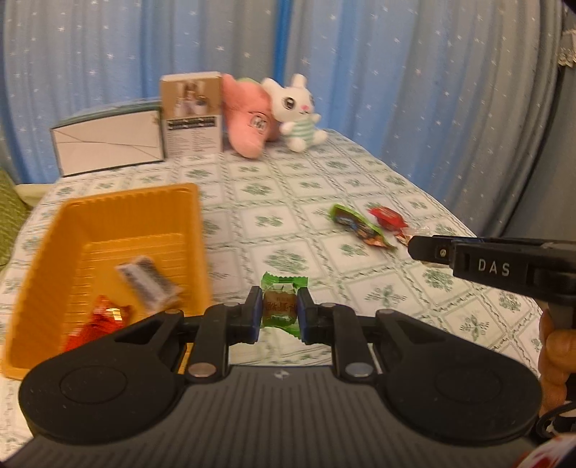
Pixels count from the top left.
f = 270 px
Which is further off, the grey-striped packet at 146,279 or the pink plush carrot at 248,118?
the pink plush carrot
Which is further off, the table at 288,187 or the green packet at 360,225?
the table
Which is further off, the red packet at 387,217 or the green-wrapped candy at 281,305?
the red packet
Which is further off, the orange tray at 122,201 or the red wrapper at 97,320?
the orange tray
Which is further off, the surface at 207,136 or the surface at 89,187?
the surface at 207,136
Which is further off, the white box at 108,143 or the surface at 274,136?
the surface at 274,136
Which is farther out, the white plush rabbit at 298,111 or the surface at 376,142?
the surface at 376,142
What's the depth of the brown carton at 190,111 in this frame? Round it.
52 cm
